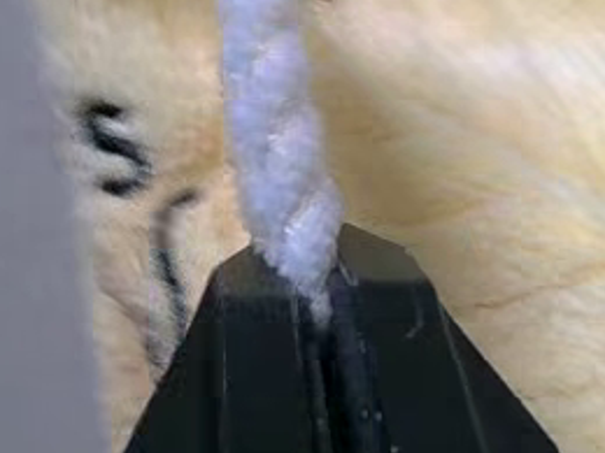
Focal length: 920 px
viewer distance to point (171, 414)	68 millimetres
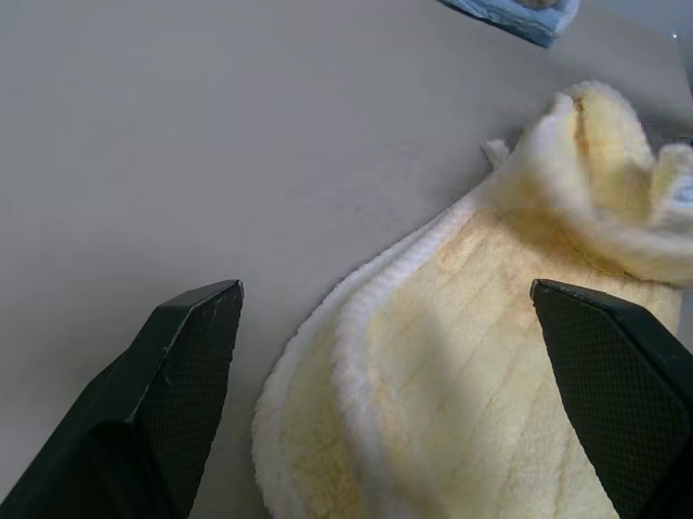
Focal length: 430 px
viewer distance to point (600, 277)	182 millimetres
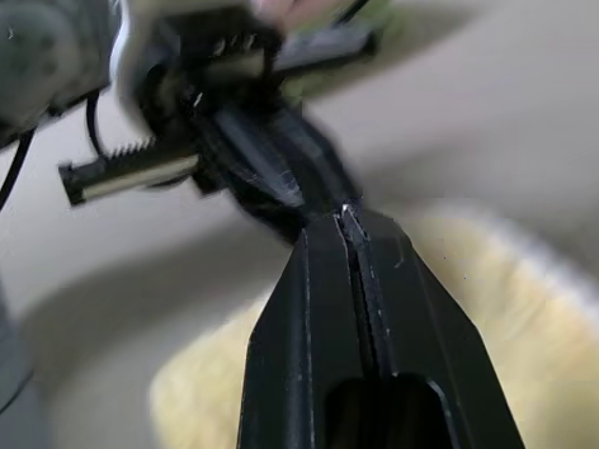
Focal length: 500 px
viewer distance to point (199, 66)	148 millimetres
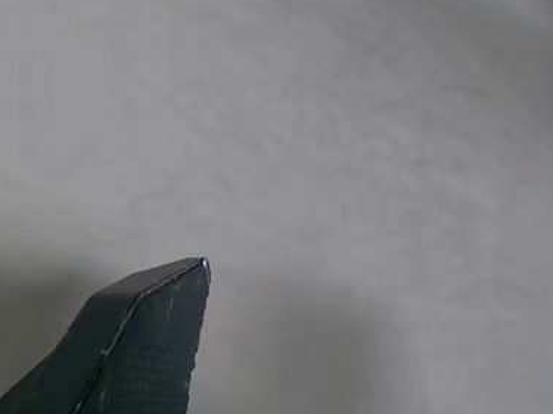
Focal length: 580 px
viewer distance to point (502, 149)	235 millimetres
